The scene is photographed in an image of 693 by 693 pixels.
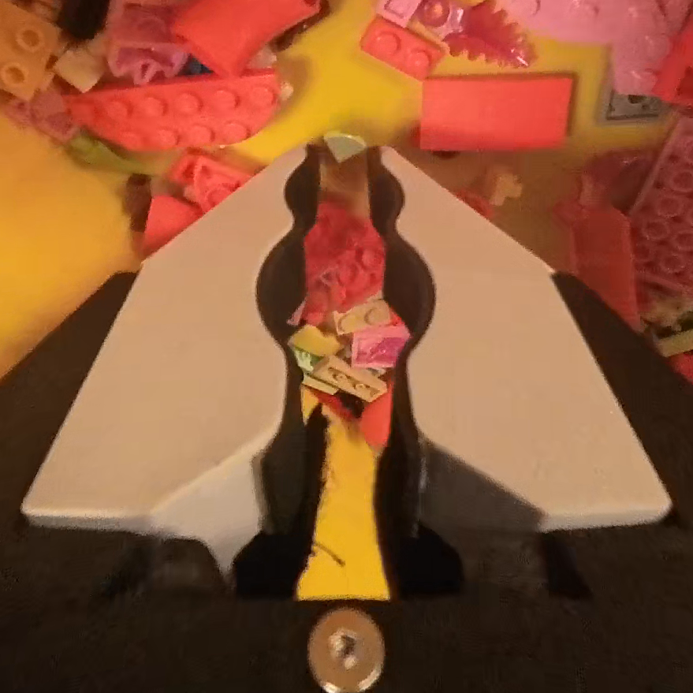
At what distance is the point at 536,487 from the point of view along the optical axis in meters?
0.071

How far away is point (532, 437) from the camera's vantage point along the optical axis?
7.5cm

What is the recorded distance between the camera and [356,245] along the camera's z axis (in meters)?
0.160

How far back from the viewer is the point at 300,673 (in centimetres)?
5.5

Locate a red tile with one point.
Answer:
(496, 113)
